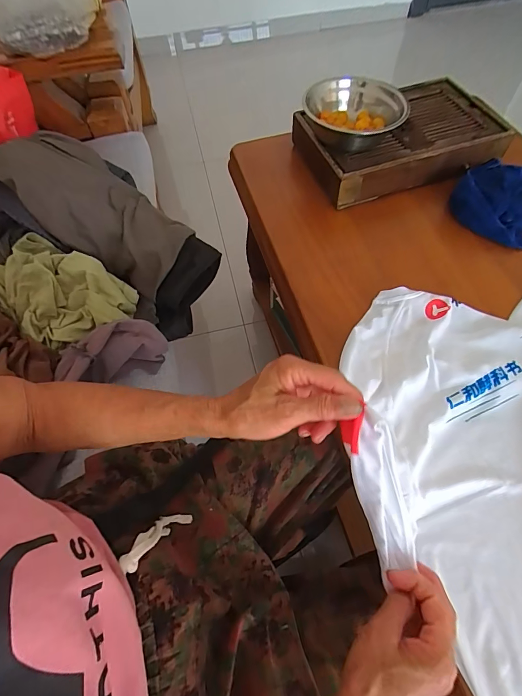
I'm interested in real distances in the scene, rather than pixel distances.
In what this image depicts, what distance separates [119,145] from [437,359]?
0.768m

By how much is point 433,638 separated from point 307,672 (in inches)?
5.33

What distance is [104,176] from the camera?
51.9 centimetres

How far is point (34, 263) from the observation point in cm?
50.1

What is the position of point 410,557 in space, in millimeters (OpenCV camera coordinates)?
(125, 175, 300)

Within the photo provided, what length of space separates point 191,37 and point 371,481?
8.945 feet

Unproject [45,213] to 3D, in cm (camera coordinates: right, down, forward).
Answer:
(-30.4, -19.0, 50.7)

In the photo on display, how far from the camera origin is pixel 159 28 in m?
1.555

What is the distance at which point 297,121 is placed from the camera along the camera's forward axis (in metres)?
0.643

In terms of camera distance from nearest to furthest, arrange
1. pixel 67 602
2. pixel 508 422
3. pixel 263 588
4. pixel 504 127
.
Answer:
pixel 67 602 → pixel 263 588 → pixel 508 422 → pixel 504 127

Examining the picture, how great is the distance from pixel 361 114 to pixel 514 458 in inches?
21.87

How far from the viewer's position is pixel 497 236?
547mm

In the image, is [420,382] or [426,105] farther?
[426,105]

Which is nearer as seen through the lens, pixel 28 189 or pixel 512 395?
pixel 512 395

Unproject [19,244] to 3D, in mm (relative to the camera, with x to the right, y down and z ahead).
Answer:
(-350, -150, 521)

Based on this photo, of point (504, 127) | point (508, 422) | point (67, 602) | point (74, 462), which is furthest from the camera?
point (504, 127)

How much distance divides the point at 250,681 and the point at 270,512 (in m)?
0.163

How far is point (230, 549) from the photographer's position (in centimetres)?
39.4

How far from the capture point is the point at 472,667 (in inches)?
12.75

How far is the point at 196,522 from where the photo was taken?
40.0cm

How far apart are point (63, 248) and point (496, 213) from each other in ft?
2.109

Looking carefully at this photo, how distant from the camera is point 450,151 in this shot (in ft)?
1.868

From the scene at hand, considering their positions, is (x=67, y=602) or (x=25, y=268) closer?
(x=67, y=602)
